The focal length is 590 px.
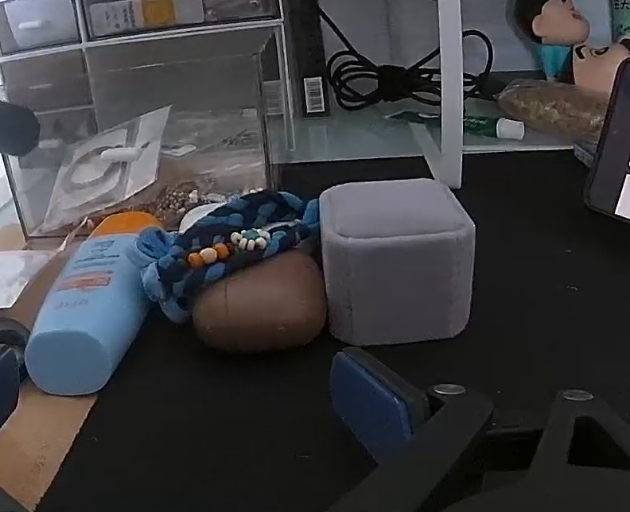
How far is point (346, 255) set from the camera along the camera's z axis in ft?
0.597

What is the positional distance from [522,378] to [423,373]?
0.032 m

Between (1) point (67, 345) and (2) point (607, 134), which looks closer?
(1) point (67, 345)

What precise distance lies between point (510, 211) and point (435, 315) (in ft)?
0.397

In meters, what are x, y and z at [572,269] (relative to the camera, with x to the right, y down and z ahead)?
(0.110, 0.007, 0.233)

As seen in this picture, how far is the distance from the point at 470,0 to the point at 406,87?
12.2cm

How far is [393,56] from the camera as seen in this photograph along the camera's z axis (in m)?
0.530

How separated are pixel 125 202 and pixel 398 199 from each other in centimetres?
14.5

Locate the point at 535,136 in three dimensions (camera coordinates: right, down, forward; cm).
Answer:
(16.3, -8.2, 40.1)

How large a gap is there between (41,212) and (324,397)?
203 mm

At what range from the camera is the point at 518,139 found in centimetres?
39.8

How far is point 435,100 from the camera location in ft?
1.598

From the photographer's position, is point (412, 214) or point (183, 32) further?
point (183, 32)

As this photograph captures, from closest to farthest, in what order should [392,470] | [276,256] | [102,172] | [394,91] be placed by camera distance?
[392,470] < [276,256] < [102,172] < [394,91]

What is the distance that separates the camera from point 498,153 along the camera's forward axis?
370 millimetres

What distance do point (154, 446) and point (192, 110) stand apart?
16.0cm

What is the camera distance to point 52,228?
291 millimetres

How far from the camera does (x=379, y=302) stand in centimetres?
18.9

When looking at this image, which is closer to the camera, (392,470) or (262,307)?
(392,470)

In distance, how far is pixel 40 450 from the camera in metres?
0.156

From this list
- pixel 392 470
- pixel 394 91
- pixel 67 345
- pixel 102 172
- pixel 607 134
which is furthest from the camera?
pixel 394 91

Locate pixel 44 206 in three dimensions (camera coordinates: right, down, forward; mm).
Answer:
(-146, -26, 295)

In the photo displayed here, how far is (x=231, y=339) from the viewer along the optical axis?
185 millimetres
